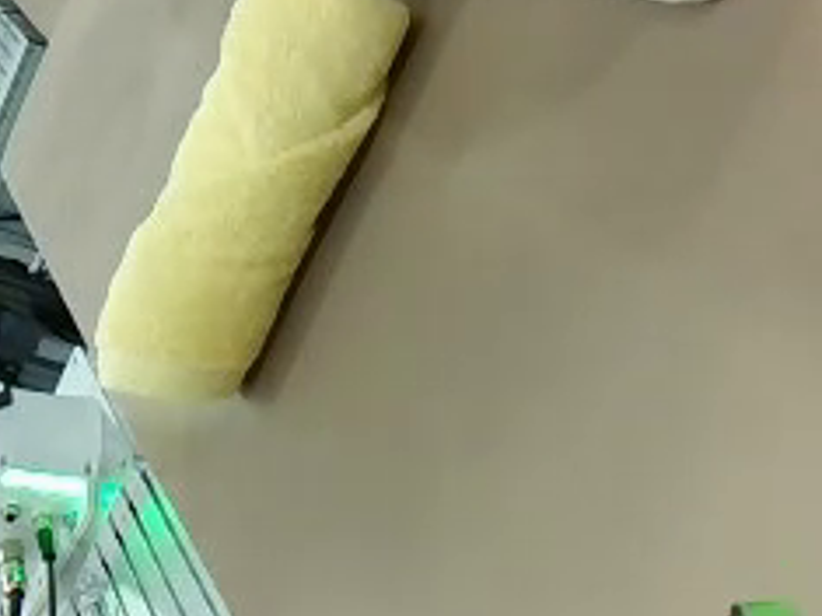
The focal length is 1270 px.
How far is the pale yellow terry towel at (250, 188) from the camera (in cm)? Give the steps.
True size ~ 7.2 cm
Endpoints: (176, 155), (316, 218)
Size in the image = sqrt((316 - 176)**2 + (218 - 155)**2) = 154 px
Distance = focal length * true size / size in the image = 1270 * 7.2 / 154 = 59.4 cm
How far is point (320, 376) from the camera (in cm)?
56.0
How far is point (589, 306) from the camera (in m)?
0.426
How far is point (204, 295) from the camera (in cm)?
57.3
